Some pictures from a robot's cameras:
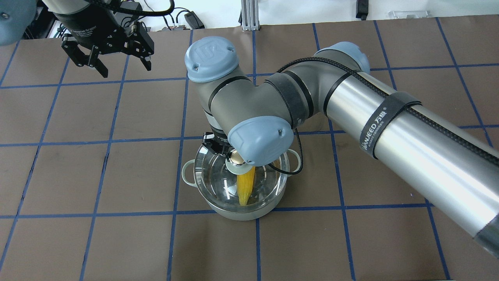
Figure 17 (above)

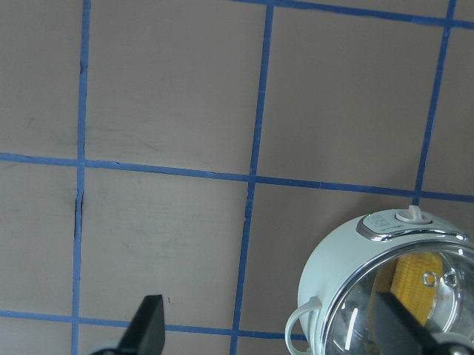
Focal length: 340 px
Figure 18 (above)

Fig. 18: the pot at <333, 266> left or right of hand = Right.
